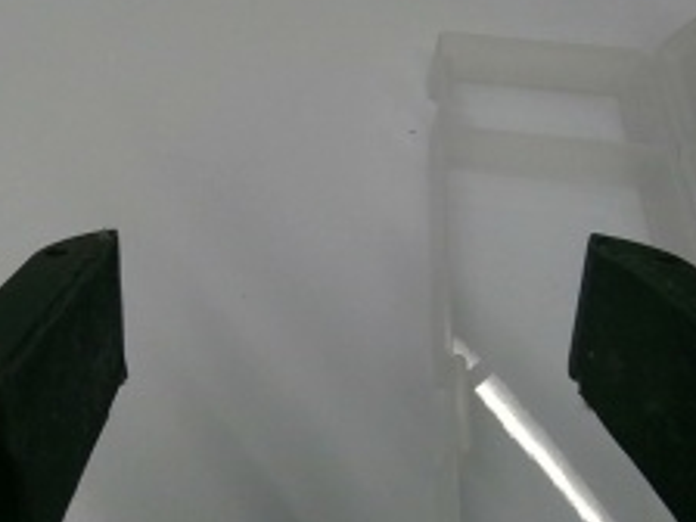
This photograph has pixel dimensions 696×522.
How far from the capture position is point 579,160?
233 millimetres

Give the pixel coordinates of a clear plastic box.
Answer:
(551, 222)

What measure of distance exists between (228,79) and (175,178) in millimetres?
47

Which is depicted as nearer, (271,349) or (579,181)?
(271,349)

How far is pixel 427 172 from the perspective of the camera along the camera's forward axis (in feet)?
0.736

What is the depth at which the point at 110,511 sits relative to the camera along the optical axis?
0.527 feet

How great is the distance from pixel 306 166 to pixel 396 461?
9.6 centimetres

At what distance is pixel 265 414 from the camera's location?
0.581 ft

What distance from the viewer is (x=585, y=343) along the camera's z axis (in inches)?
4.13

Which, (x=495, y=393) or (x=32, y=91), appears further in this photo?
(x=32, y=91)

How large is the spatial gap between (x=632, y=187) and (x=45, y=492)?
207 mm

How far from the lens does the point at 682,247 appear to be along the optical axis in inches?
8.64

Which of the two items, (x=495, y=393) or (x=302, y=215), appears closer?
(x=495, y=393)

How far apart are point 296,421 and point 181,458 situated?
0.100 feet

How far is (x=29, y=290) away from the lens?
7.7 centimetres

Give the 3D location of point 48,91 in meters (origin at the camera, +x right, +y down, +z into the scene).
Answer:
(-0.105, -0.059, 0.224)

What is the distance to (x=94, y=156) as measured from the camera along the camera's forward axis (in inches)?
8.36

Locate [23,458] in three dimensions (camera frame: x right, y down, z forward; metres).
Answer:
(-0.033, 0.020, 0.067)
